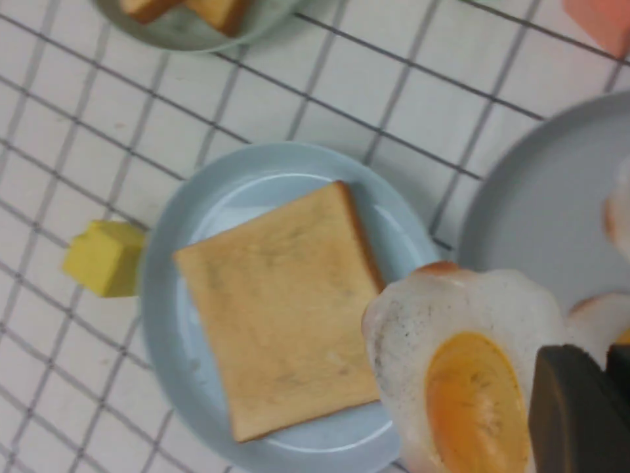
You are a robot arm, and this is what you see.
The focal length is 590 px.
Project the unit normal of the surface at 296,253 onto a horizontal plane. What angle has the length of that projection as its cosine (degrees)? About 86°
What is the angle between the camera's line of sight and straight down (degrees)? About 23°
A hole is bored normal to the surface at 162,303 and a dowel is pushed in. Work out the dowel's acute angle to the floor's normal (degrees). About 42°
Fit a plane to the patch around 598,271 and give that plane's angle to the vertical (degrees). About 83°
